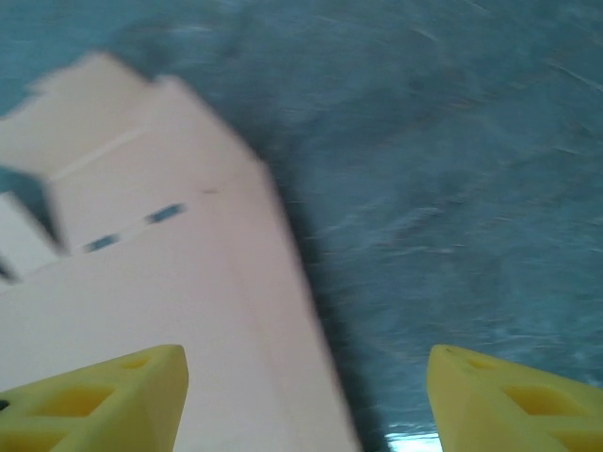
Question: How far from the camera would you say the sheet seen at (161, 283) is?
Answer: approx. 19 centimetres

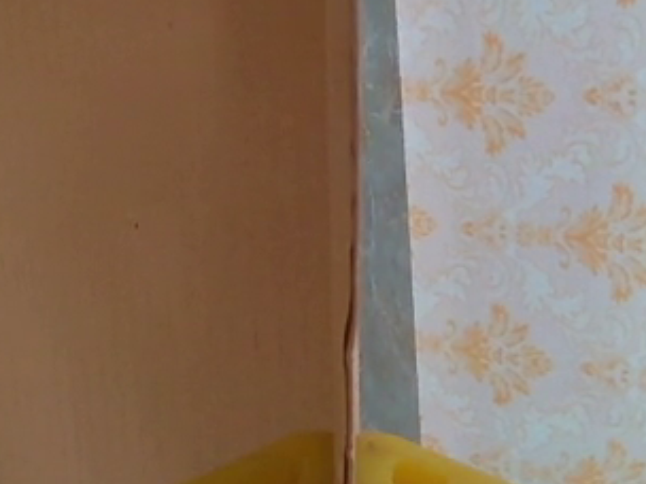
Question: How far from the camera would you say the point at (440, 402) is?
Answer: approx. 48 centimetres

